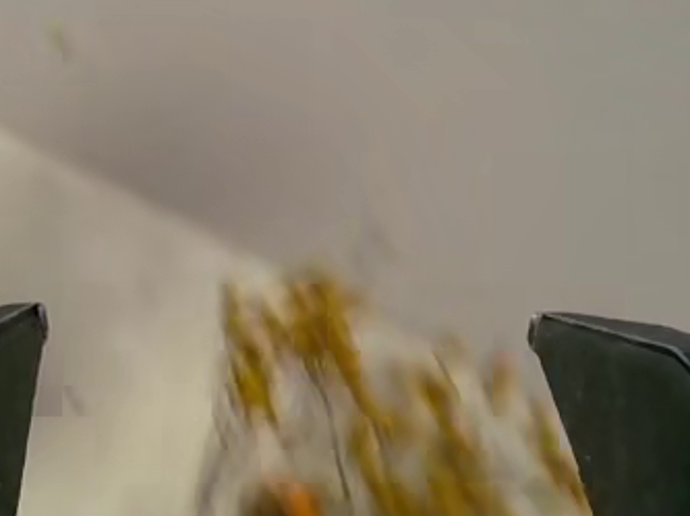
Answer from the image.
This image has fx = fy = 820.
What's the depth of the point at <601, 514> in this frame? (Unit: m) Maybe 0.093 m.
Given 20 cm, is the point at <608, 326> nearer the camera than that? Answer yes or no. Yes.
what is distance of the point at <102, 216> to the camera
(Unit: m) That's 0.409 m.
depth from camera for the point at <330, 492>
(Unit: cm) The camera is 30.9 cm from the point at <330, 492>.
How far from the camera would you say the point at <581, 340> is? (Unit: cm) It's about 9.8 cm away.
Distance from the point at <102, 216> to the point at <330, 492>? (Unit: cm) It comes to 18.9 cm.
